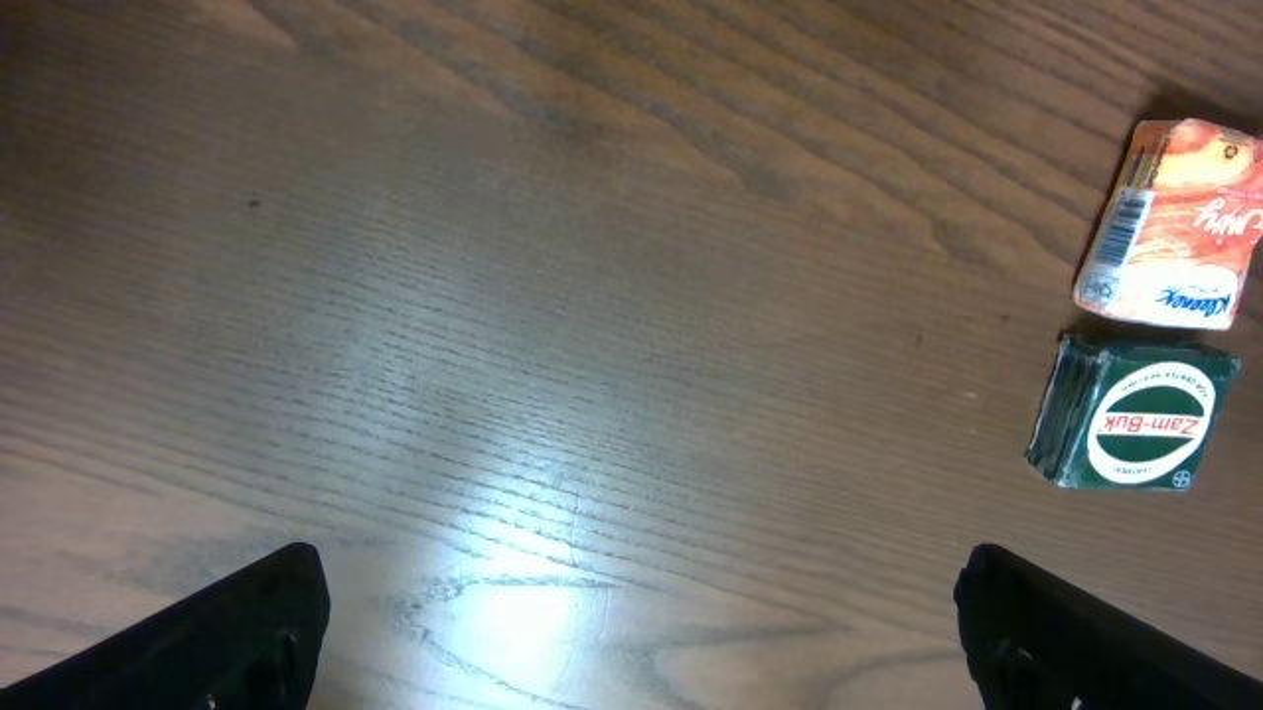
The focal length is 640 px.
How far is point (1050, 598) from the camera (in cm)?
7.5
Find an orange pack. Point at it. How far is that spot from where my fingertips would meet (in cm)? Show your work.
Where the fingertips would meet: pixel (630, 583), depth ≈ 9.5 cm
Orange pack: pixel (1165, 269), depth ≈ 24.0 cm
Ahead = object depth − fingertip depth = 24.0 − 9.5 = 14.5 cm
Right of the fingertips ≈ 20.1 cm
Down from the fingertips ≈ -6.7 cm
Distance = √(ahead² + right² + down²) = √(14.5² + 20.1² + (-6.7)²) = 25.7 cm
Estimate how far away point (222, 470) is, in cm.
25.9
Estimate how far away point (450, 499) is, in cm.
27.2
